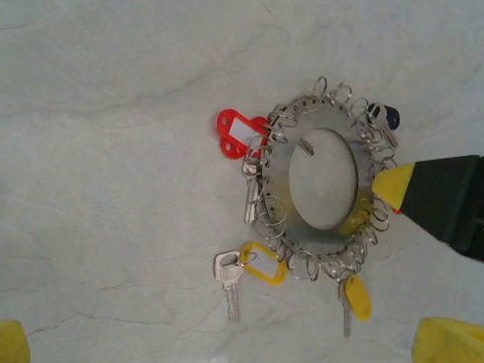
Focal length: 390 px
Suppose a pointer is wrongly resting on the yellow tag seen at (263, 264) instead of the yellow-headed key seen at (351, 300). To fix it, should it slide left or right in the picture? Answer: right
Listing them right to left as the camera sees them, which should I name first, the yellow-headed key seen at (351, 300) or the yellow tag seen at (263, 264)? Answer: the yellow-headed key
